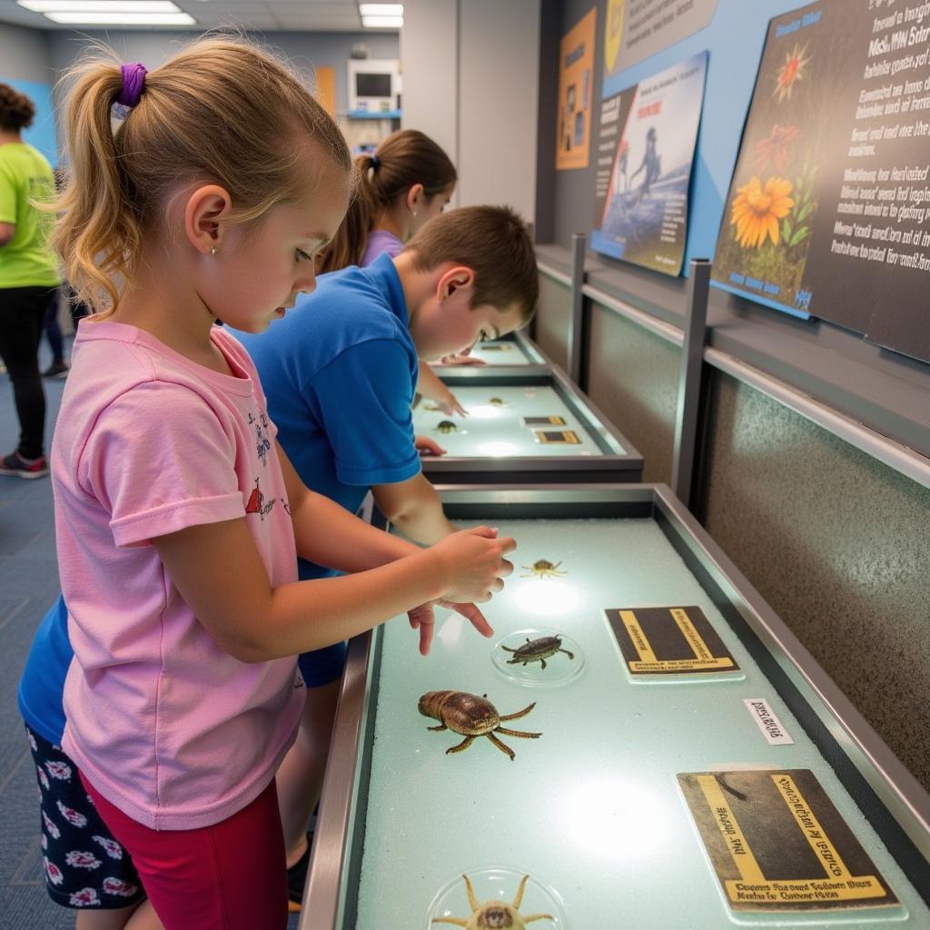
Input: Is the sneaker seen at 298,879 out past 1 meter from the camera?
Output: yes
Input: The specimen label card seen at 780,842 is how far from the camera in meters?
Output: 1.09 meters
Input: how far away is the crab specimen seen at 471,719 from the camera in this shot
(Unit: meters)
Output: 1.20 meters
